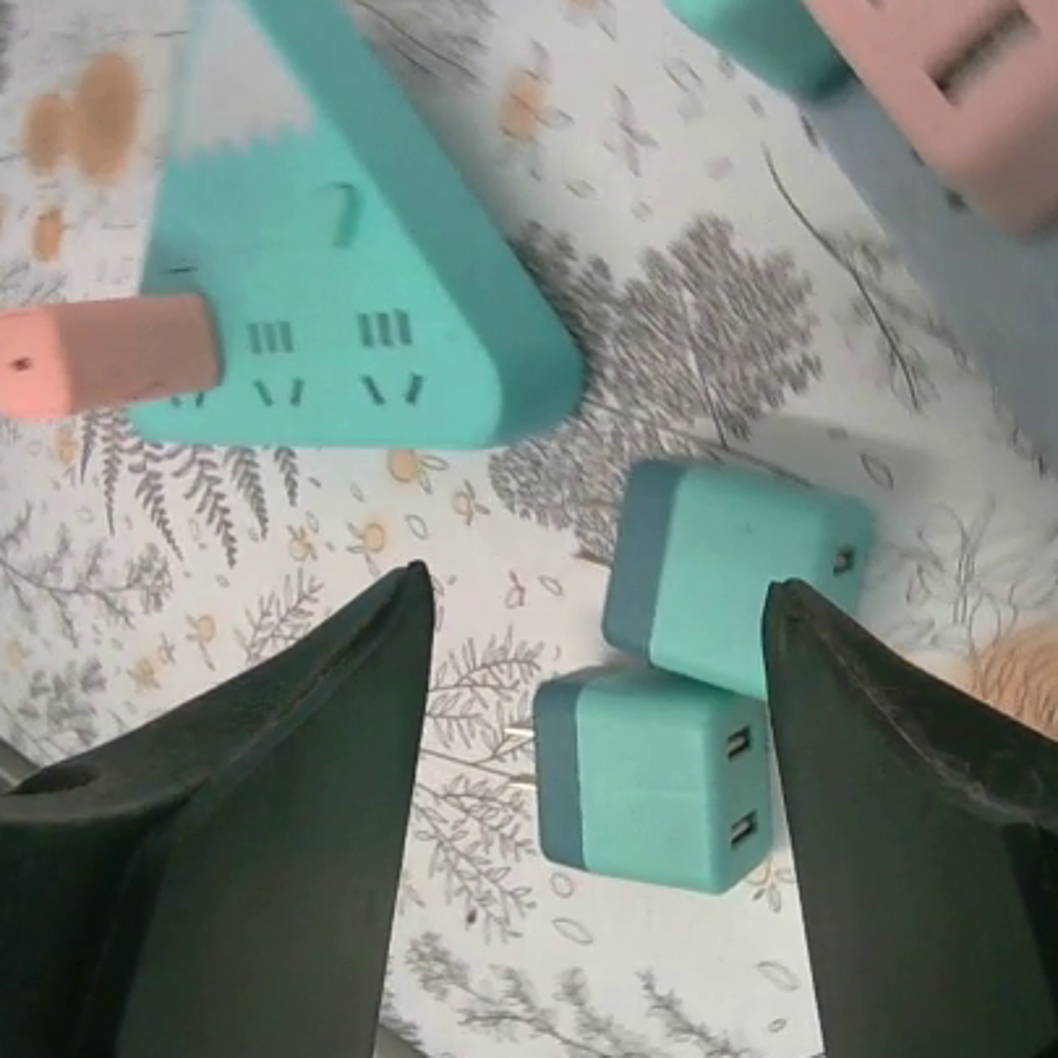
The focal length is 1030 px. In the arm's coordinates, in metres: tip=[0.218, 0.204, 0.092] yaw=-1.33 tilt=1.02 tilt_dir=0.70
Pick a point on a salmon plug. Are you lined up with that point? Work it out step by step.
Salmon plug: pixel (87, 356)
Spot straight below the gripper: (829, 559)
Gap right in the picture ~ -0.157 m
Gap up in the picture ~ 0.046 m
Picture right, in the arm's axes = (cos(yaw), sin(yaw)) = (cos(-1.33), sin(-1.33)) = (0.238, -0.971)
Picture up, in the arm's axes = (-sin(yaw), cos(yaw)) = (0.971, 0.238)
Move = gap right * picture right + gap up * picture up = -0.157 * (0.238, -0.971) + 0.046 * (0.971, 0.238) = (0.007, 0.163) m
Target = tip + move = (0.218, 0.204) + (0.007, 0.163) = (0.225, 0.367) m
Distance to move = sqrt(0.007**2 + 0.163**2) = 0.163 m
Lined up (within 0.02 m)? 0.163 >= 0.02, so no
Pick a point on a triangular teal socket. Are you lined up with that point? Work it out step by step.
Triangular teal socket: pixel (330, 236)
Spot straight below the gripper: (829, 559)
Gap right in the picture ~ -0.103 m
Gap up in the picture ~ 0.073 m
Picture right, in the arm's axes = (cos(yaw), sin(yaw)) = (cos(-1.33), sin(-1.33)) = (0.238, -0.971)
Picture up, in the arm's axes = (-sin(yaw), cos(yaw)) = (0.971, 0.238)
Move = gap right * picture right + gap up * picture up = -0.103 * (0.238, -0.971) + 0.073 * (0.971, 0.238) = (0.046, 0.117) m
Target = tip + move = (0.218, 0.204) + (0.046, 0.117) = (0.264, 0.321) m
Distance to move = sqrt(0.046**2 + 0.117**2) = 0.126 m
Lined up (within 0.02 m)? 0.126 >= 0.02, so no
